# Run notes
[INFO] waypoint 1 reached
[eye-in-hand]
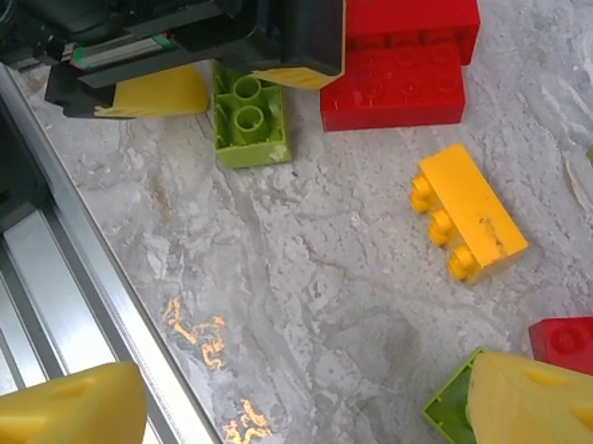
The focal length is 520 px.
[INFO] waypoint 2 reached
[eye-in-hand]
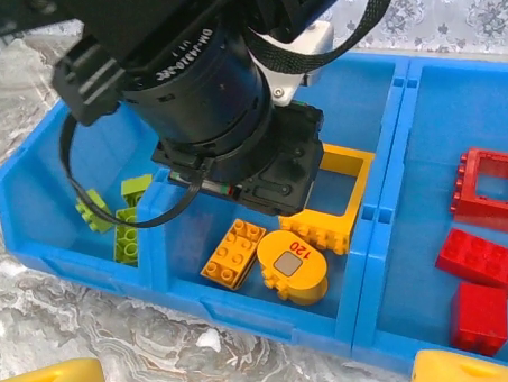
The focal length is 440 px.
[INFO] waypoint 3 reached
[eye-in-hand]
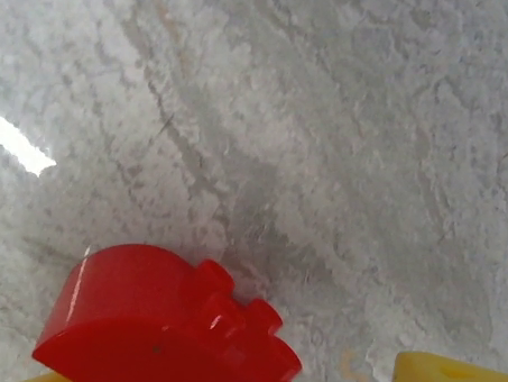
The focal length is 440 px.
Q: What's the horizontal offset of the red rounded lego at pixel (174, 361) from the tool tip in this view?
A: left 15 mm
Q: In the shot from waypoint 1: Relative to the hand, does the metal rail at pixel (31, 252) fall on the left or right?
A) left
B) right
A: A
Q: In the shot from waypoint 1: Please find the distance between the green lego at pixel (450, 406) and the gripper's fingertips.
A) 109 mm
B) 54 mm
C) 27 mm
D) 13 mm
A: A
